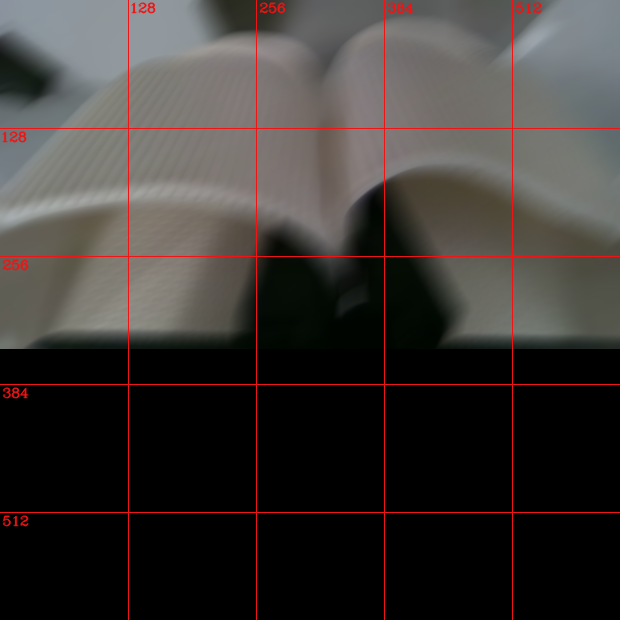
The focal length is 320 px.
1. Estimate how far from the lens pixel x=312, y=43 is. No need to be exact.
approximately 48 cm
